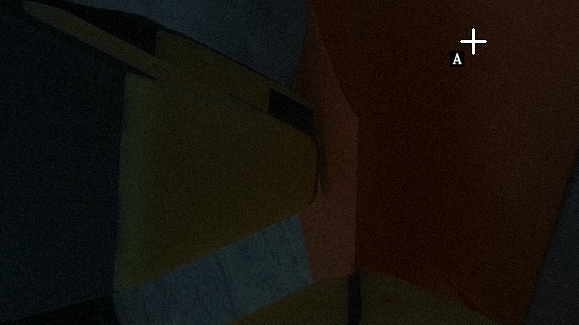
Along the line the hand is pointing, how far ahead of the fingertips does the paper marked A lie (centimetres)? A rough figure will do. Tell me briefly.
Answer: Something like 3 cm.
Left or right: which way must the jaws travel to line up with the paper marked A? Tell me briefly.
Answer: Hmm, right.
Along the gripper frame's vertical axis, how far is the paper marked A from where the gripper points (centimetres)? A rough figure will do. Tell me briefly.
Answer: Around 4 cm up, I think.
